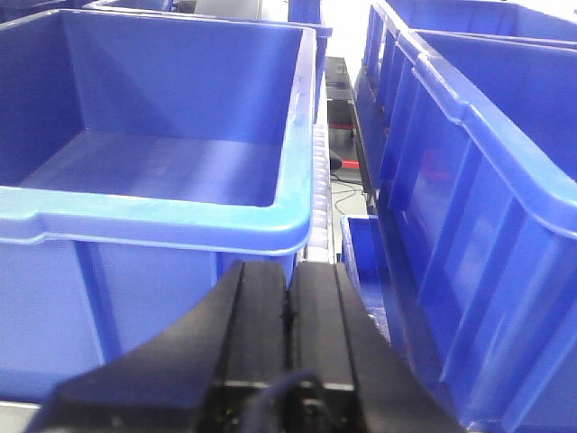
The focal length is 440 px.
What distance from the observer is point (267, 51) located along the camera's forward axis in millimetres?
593

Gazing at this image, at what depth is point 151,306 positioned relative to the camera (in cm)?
23.9

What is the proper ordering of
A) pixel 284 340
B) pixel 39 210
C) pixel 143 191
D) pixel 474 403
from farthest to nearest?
pixel 143 191 > pixel 474 403 > pixel 39 210 > pixel 284 340

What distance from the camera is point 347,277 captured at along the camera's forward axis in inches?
4.17

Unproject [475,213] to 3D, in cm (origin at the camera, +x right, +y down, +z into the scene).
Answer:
(11.8, 1.0, 26.8)

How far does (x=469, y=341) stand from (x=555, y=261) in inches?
3.70

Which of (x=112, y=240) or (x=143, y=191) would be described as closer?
(x=112, y=240)

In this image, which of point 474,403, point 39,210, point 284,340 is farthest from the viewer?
point 474,403

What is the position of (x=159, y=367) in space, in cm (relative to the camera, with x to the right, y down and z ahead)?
(-1.8, 2.6, 6.7)

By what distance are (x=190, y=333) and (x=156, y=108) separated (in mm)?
576

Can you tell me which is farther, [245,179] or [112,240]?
[245,179]

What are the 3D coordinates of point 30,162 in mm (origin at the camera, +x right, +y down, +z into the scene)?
(-295, -40, 531)

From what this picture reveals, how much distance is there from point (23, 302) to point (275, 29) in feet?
1.48

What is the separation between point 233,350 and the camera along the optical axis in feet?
0.27

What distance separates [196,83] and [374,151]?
27.1cm

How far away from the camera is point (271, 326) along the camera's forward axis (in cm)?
8.9

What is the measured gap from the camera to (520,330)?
23.1 cm

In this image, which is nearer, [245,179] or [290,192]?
[290,192]

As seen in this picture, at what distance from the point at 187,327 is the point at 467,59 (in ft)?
1.73

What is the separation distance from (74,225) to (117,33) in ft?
1.58

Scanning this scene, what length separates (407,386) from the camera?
0.07 meters

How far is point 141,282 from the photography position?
0.747 ft

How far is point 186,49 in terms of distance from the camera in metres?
0.60
